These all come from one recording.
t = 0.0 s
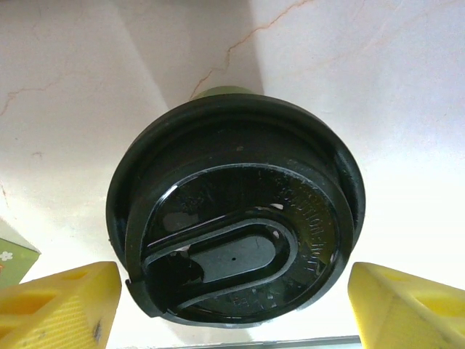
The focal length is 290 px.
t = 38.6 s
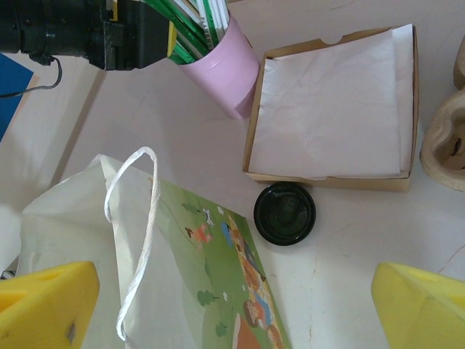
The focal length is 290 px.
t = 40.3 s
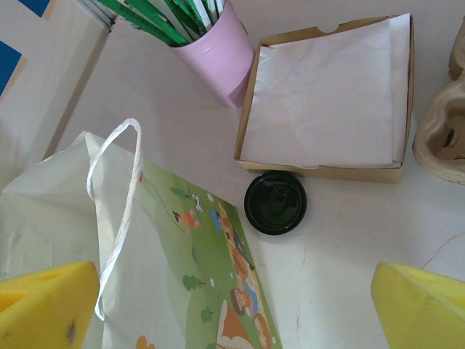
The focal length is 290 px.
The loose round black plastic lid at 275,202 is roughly 3.5 inches across.
